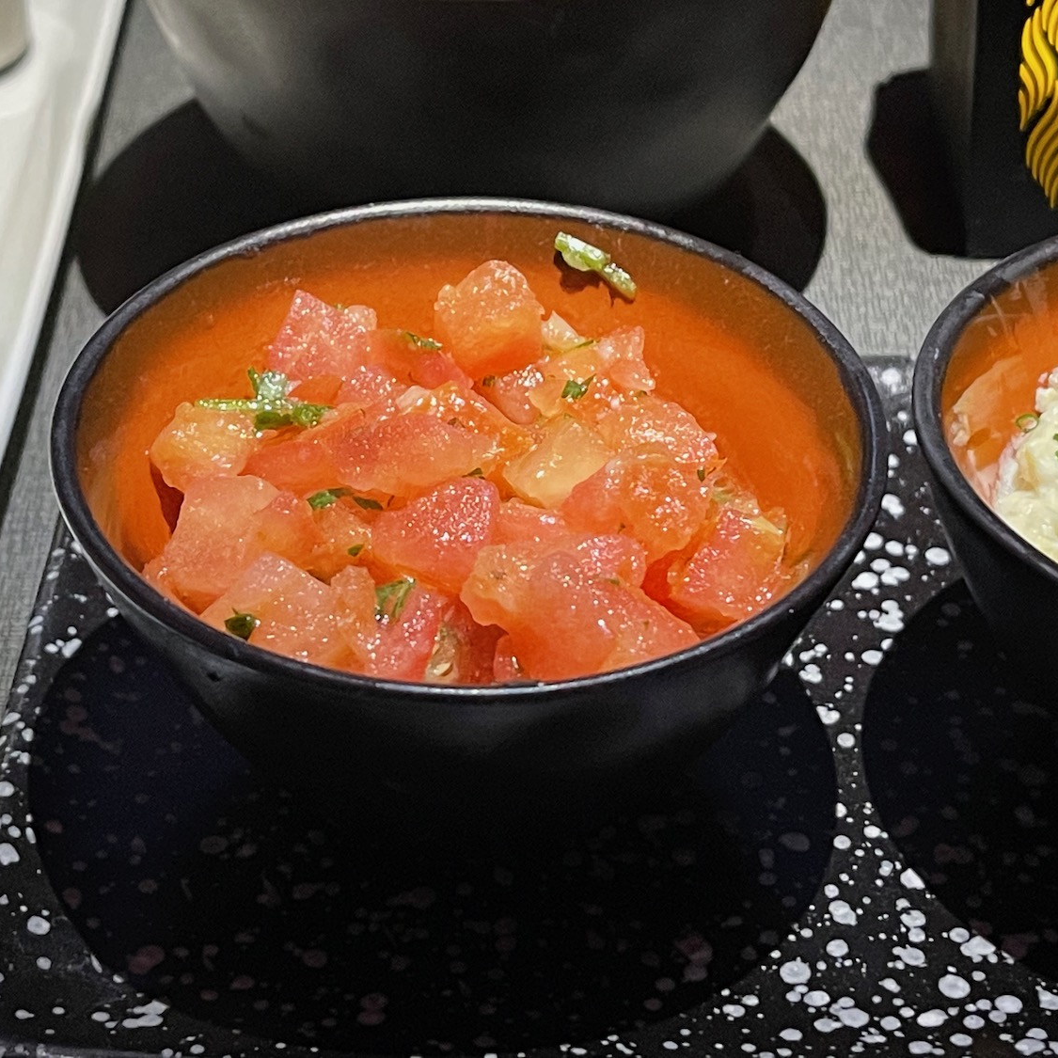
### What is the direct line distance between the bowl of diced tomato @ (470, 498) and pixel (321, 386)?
4.1 cm

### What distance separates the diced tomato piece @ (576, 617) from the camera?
29.9 cm

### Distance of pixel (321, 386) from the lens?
34.8 cm

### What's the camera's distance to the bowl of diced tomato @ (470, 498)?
31.7 cm

